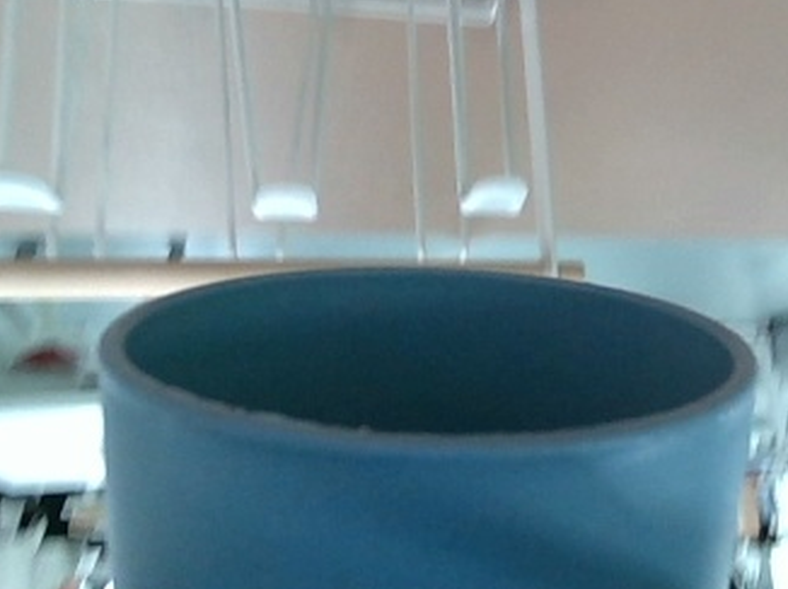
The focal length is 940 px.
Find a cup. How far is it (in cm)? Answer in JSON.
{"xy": [424, 527], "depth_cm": 7.9}
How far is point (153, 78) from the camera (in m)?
0.52
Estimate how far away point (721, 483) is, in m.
0.09
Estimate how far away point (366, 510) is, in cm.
7.8
